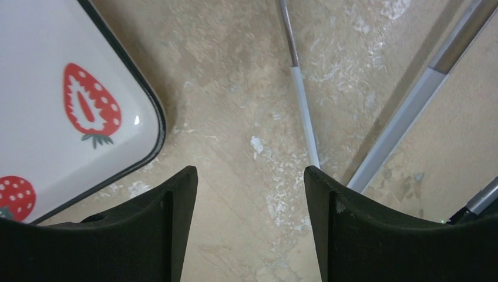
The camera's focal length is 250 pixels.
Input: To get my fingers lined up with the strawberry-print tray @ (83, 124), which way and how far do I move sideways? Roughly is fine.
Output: 14 cm to the left
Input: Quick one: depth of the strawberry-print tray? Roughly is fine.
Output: 21 cm
